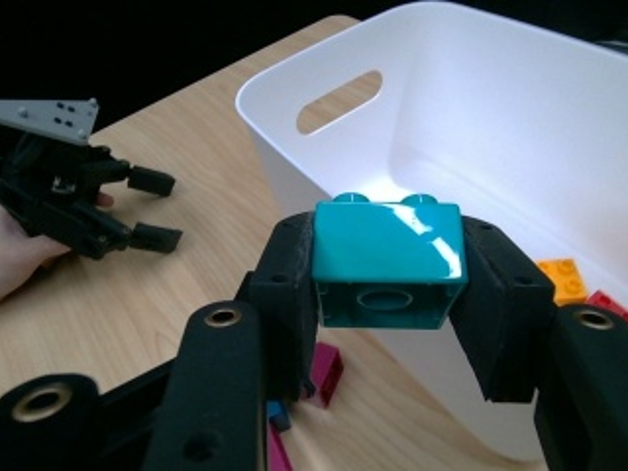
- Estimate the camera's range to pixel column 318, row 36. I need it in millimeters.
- 617 mm
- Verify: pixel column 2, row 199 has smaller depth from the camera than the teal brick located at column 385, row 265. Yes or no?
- no
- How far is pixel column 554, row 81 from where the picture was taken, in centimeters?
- 26.1 cm
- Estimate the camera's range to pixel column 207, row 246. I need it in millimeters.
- 391 mm
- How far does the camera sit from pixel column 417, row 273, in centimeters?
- 9.0 cm
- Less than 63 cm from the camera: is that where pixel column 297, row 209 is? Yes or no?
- yes
